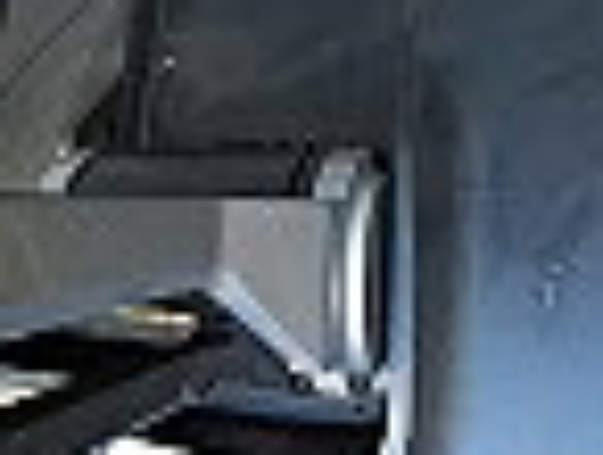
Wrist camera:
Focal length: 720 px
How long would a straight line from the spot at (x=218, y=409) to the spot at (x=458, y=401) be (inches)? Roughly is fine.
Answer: Measured in 3D, the distance from the spot at (x=218, y=409) to the spot at (x=458, y=401) is 6 inches.
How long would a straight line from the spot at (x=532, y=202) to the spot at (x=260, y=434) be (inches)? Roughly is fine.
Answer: Measured in 3D, the distance from the spot at (x=532, y=202) to the spot at (x=260, y=434) is 8 inches.
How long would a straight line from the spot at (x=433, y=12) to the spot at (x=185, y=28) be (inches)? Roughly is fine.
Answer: Measured in 3D, the distance from the spot at (x=433, y=12) to the spot at (x=185, y=28) is 7 inches.
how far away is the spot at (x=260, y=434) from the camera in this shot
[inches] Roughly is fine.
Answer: The spot at (x=260, y=434) is at a depth of 17 inches.
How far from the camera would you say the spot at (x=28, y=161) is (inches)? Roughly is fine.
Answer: The distance from the camera to the spot at (x=28, y=161) comes out to 19 inches.
